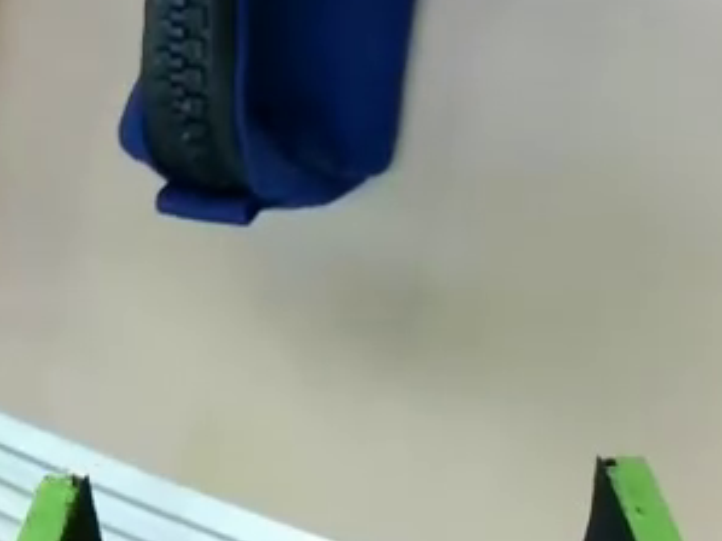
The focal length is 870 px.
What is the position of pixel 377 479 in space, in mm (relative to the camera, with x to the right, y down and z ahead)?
(7, 82, 340)

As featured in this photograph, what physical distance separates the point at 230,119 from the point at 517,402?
159mm

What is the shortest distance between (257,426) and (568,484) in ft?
0.406

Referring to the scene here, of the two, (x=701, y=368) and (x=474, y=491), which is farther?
(x=474, y=491)

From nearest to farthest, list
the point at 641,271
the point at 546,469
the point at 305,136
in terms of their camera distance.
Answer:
the point at 305,136 → the point at 641,271 → the point at 546,469

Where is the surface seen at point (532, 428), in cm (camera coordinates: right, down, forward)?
(6.4, 5.8, 31.9)

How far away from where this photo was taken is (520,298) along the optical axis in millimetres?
305

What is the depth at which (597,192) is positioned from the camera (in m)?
0.288

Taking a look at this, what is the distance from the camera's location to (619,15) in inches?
10.57

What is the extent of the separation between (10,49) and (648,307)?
256mm

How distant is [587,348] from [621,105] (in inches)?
3.39

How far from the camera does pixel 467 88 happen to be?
0.287 m

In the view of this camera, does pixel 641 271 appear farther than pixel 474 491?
No

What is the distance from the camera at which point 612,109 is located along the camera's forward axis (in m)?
0.278

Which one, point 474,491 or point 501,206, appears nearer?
point 501,206

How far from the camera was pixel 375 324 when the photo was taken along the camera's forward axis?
32.0 centimetres

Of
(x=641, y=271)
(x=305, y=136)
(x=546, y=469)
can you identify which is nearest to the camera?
(x=305, y=136)

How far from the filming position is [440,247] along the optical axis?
0.306 m

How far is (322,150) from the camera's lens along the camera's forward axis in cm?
26.5

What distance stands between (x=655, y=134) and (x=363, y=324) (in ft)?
0.406

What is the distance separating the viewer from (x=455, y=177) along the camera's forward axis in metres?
0.297

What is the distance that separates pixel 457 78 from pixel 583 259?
0.245ft

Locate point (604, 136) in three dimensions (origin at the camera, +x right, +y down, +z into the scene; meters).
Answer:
(0.081, -0.044, 0.282)
